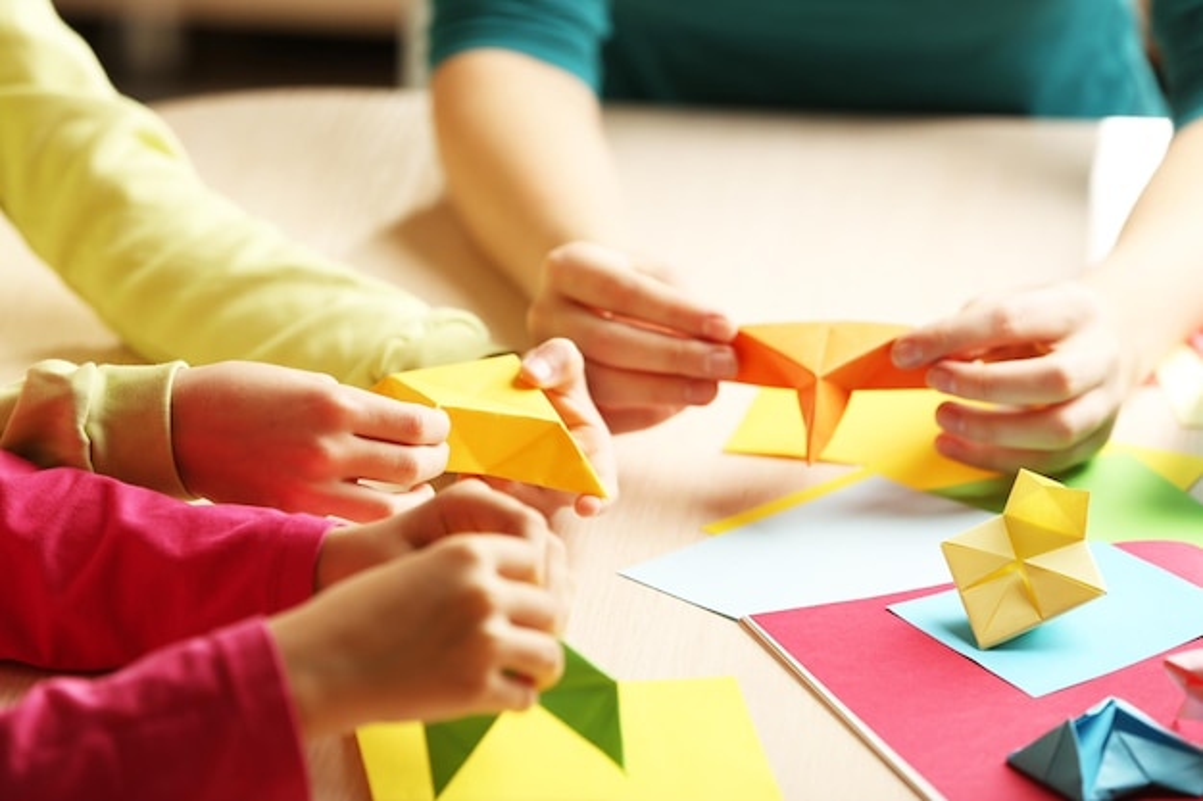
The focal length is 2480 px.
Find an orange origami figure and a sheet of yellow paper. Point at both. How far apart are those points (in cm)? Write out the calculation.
Orange origami figure: pixel (823, 367), depth ≈ 114.0 cm
Sheet of yellow paper: pixel (861, 436), depth ≈ 119.1 cm
Offset across the image ≈ 4.0 cm
Depth offset = 119.1 − 114.0 = 5.1 cm
Total distance = √(offset across the image² + depth offset²) = √(4.0² + 5.1²) = 6.5 cm
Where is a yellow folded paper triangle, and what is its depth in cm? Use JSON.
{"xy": [498, 423], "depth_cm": 106.2}
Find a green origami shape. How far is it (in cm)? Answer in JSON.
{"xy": [560, 700], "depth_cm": 92.7}
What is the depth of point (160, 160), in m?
1.308
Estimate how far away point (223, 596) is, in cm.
96.9
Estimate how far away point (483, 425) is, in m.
1.063
